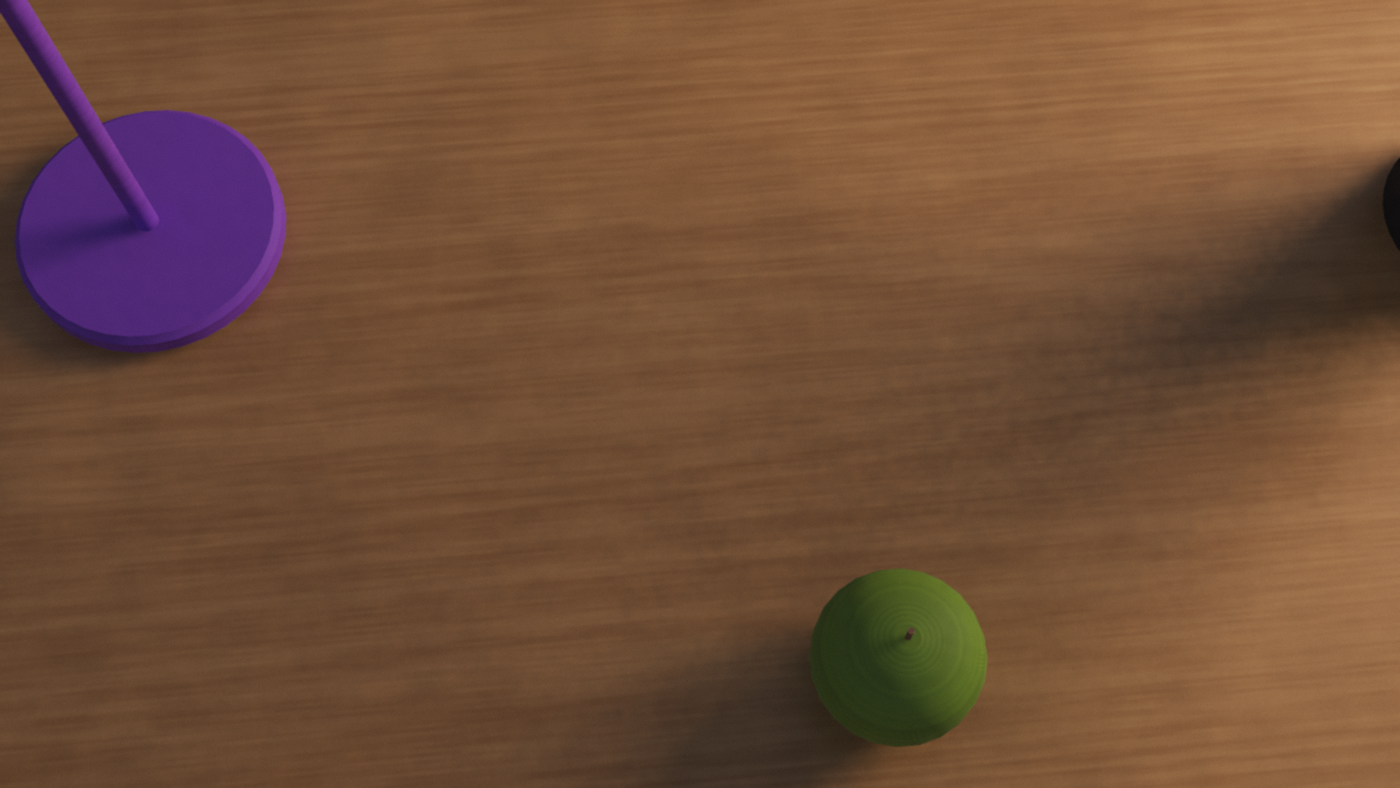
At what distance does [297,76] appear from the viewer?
2.626ft

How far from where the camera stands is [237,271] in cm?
74.6

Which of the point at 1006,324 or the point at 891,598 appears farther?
the point at 1006,324

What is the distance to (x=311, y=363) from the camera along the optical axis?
745mm

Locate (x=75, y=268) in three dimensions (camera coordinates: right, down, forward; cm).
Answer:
(-27.6, -5.6, 74.6)

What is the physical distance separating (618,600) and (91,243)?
28.6 cm

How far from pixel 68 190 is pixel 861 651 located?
413 millimetres

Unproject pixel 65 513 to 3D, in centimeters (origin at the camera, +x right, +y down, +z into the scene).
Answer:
(-27.0, 5.1, 71.8)

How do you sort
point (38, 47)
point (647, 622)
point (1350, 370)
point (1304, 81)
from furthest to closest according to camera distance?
point (1304, 81)
point (1350, 370)
point (647, 622)
point (38, 47)

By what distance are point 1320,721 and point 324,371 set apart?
448 millimetres

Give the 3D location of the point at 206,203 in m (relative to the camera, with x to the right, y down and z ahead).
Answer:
(-0.222, -0.086, 0.758)

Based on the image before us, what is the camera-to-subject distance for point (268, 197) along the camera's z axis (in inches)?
29.92

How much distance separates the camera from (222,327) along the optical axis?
74.7 centimetres

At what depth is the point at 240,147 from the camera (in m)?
0.770

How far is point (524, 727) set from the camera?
2.250 ft

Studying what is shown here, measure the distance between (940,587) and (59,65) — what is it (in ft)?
1.280

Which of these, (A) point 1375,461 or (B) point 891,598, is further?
(A) point 1375,461

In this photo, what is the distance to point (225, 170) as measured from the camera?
76.5cm

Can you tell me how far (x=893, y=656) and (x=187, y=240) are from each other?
36.4 centimetres

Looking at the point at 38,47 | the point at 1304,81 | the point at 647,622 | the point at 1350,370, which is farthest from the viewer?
the point at 1304,81

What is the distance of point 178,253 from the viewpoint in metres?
0.749

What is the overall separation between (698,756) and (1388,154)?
1.409 feet

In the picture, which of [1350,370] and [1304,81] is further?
[1304,81]
